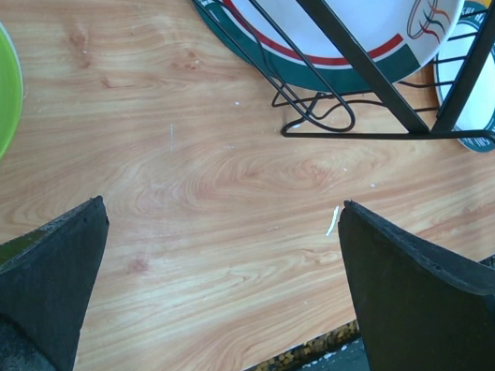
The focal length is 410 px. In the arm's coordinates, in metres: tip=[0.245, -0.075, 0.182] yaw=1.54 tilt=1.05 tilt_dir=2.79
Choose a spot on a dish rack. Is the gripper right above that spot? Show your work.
Dish rack: at (391, 100)
Spot straight below the gripper: (109, 197)
Error right in the picture ≈ 0.131 m
Error up in the picture ≈ 0.060 m
Picture right, in the arm's axes = (cos(yaw), sin(yaw)) = (cos(1.54), sin(1.54)) = (0.031, 1.000)
Picture up, in the arm's axes = (-sin(yaw), cos(yaw)) = (-1.000, 0.031)
Move = error right × picture right + error up × picture up = 0.131 × (0.031, 1.000) + 0.060 × (-1.000, 0.031) = (-0.056, 0.133) m
New position = tip + move = (0.245, -0.075) + (-0.056, 0.133) = (0.189, 0.058) m
Distance to move = √((-0.056)² + 0.133²) = 0.144 m
Lined up (within 0.02 m)? 0.144 ≥ 0.02, so no
